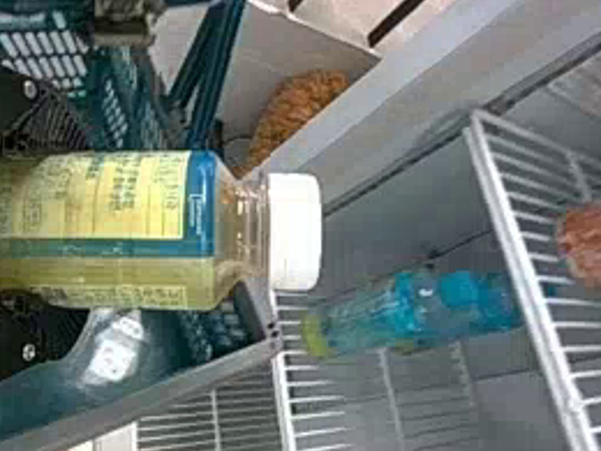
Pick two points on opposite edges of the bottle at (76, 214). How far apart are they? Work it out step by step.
Real span ~ 5.0 cm
Edge pixels: (76, 153), (76, 306)
Span in the image = 306 - 153 = 153 px
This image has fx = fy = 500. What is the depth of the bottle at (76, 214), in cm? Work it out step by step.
Depth = focal length * real span / span in the image = 500 * 5.0 / 153 = 16.3 cm
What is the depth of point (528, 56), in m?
0.365
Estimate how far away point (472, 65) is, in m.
0.369
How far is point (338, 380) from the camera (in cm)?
60.7
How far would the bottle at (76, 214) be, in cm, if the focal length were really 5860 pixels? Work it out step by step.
Depth = focal length * real span / span in the image = 5860 * 5.0 / 153 = 191.5 cm
